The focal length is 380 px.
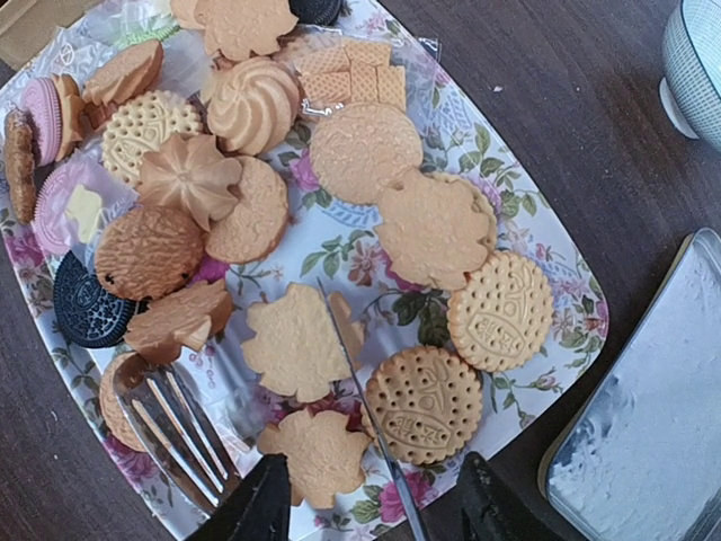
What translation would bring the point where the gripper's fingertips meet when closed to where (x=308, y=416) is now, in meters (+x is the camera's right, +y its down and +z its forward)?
(-0.023, -0.001, 0.039)

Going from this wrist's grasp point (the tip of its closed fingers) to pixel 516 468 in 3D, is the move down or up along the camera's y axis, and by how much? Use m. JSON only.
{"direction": "down", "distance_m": 0.038}

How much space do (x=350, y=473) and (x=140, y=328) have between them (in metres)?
0.094

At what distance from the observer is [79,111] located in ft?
0.435

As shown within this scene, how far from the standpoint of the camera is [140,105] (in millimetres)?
136

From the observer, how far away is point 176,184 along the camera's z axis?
4.95 inches

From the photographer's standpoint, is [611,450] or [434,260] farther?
[611,450]

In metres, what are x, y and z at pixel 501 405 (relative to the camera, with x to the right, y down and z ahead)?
(0.057, 0.058, 0.147)

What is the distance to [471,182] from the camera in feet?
0.529

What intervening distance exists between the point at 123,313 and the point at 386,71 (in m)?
0.143

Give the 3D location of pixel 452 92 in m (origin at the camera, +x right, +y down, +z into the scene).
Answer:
(0.037, -0.076, 0.151)

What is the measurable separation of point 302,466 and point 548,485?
10.9 cm

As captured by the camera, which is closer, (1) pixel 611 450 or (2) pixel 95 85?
(2) pixel 95 85

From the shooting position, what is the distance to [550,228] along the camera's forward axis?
149 millimetres

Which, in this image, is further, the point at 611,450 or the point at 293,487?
the point at 611,450

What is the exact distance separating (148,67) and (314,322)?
125 millimetres

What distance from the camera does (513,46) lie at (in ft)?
0.572

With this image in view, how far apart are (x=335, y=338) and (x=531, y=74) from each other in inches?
6.55

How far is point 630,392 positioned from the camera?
156 mm

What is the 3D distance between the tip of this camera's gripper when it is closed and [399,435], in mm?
46

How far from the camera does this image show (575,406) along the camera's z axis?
157mm

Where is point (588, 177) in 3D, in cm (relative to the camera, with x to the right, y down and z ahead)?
(11.4, -4.6, 17.0)

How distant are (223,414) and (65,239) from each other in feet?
0.337

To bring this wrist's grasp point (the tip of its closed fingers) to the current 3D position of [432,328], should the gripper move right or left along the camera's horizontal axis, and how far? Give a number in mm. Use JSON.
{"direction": "right", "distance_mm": 25}

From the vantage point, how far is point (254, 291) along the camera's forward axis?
0.481 feet
